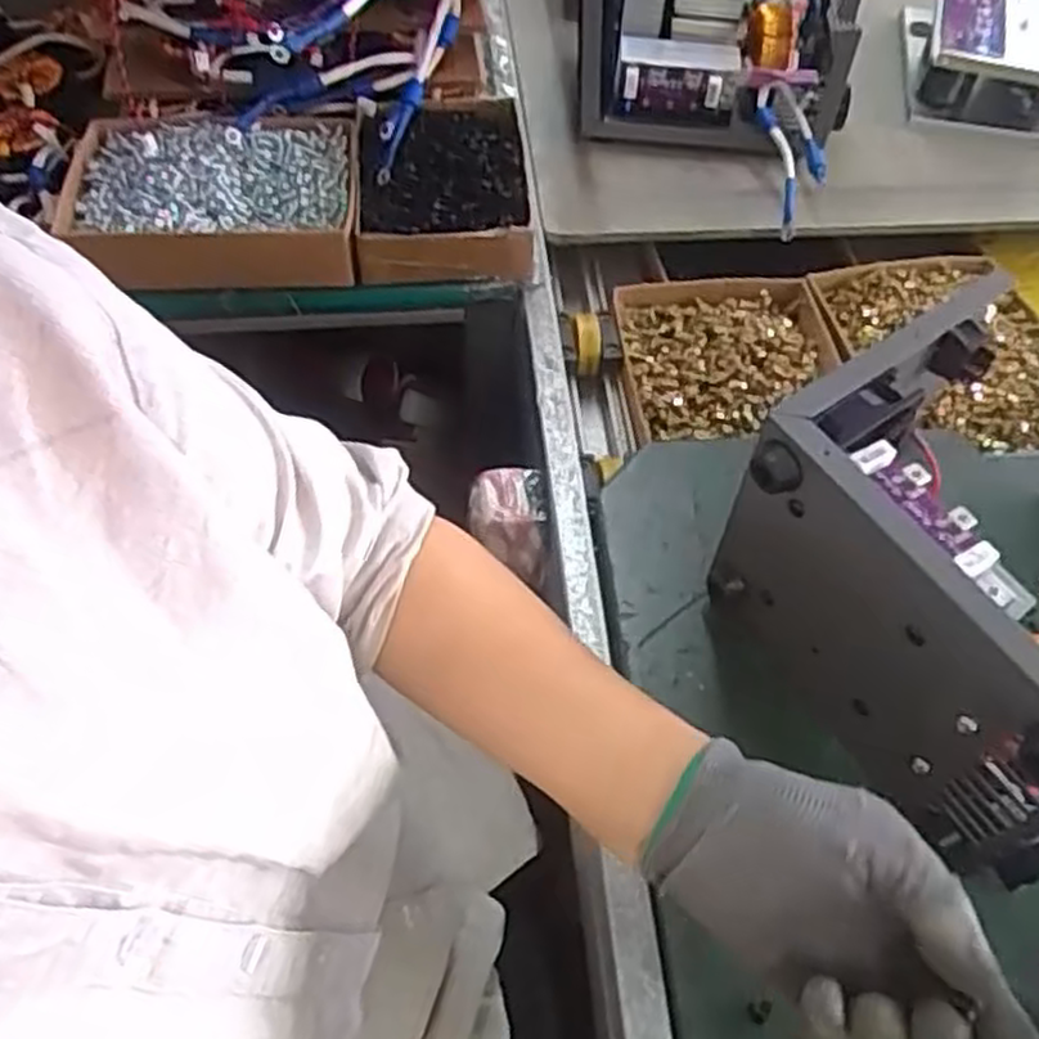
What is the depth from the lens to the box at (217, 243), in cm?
70.9
